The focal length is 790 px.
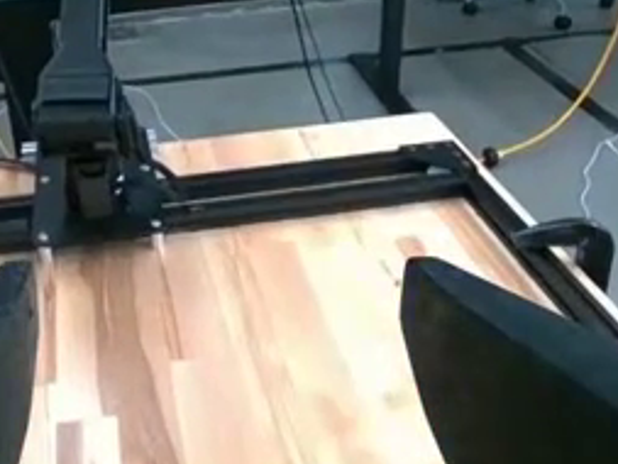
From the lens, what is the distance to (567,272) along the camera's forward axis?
70.6cm

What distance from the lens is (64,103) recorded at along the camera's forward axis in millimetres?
662

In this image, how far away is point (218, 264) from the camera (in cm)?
71.7

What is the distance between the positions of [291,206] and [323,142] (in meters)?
0.136

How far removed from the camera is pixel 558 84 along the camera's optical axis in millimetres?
3099

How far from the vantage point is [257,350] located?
630 mm

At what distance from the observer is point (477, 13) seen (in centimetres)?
369.6

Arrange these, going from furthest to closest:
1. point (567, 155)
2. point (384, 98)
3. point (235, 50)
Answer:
point (235, 50), point (384, 98), point (567, 155)

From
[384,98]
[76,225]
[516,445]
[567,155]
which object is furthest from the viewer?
[384,98]

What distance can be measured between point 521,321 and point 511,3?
3.973m

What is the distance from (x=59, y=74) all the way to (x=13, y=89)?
40.2 cm

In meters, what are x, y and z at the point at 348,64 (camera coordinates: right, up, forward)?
(0.150, 0.681, 3.242)

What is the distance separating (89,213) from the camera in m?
0.731

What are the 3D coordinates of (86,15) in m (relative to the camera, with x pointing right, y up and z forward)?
(-0.198, 0.194, 0.675)

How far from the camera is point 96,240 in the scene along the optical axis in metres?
0.737

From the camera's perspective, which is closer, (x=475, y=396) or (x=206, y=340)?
(x=475, y=396)

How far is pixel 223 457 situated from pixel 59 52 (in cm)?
36.8

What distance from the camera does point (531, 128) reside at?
9.213 feet

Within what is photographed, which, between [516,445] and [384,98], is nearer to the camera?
[516,445]

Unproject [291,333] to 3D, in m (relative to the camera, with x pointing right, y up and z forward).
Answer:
(-0.016, -0.079, 0.648)

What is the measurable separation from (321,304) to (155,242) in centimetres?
17.1

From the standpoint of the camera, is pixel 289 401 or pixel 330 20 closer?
pixel 289 401
